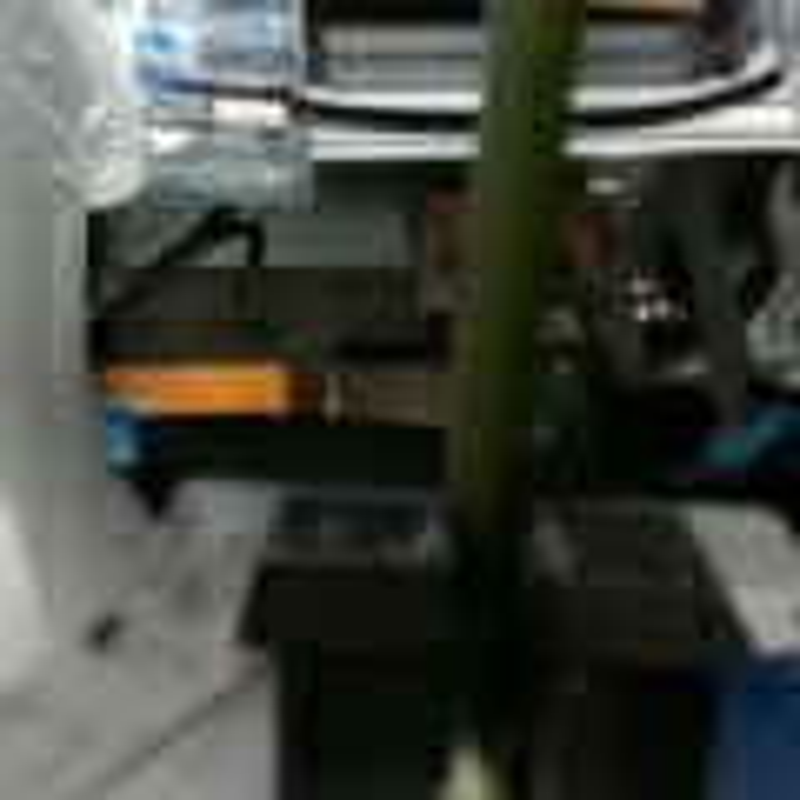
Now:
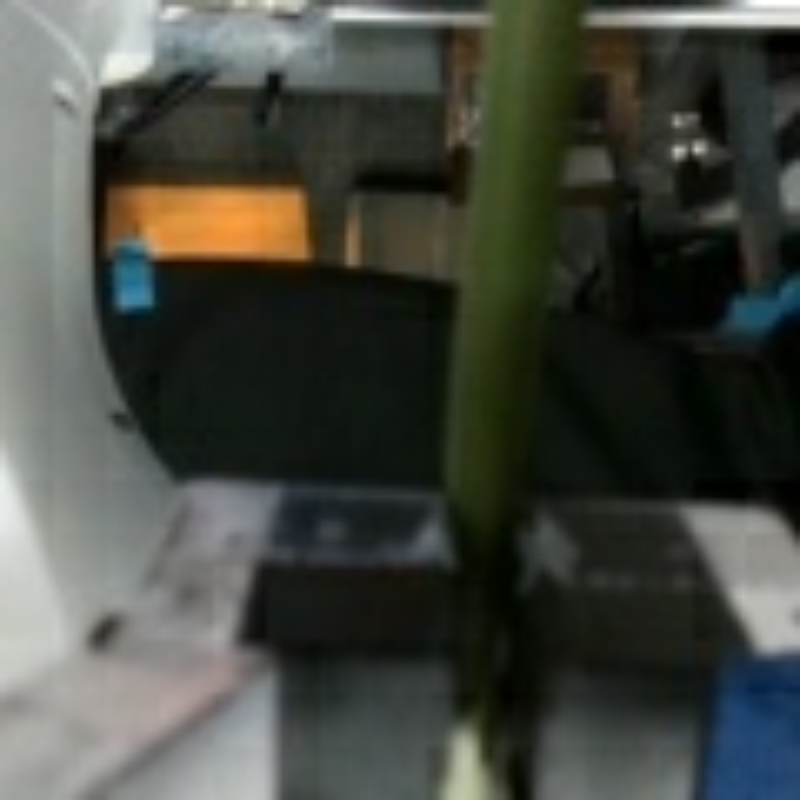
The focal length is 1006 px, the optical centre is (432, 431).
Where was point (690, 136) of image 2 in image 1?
[650, 300]
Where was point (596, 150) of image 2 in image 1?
[566, 309]
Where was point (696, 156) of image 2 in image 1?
[659, 317]
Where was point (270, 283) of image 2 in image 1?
[253, 434]
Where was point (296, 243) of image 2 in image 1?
[277, 408]
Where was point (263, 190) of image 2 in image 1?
[244, 364]
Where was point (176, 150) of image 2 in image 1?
[160, 330]
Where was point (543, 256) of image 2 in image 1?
on the gripper
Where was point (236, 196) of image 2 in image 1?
[218, 371]
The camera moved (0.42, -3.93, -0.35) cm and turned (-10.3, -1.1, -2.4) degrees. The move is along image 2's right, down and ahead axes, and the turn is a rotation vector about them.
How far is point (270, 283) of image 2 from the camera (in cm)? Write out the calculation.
Same point in image 1: (253, 434)
Lens distortion: small
Without the rotation = (253, 434) rotated by (10.3, 1.1, 2.4) degrees = (274, 244)
Parallax in y = 244 - 283 = -39 px
Pixels from centre = 244 - 431 = -187 px
Depth = (focal length * move down - pixels from centre * move ahead) / parallax = (1006 * (-3.93) - (-187) * (-0.35)) / (-39) = (-3953.58 - 65.45) / (-39) = -4019.03 / (-39) = 103.1 cm
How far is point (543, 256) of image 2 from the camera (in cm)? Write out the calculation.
Same point in image 1: it moves with the camera, so can't triangulate
Estimated depth ~ 6.9 cm
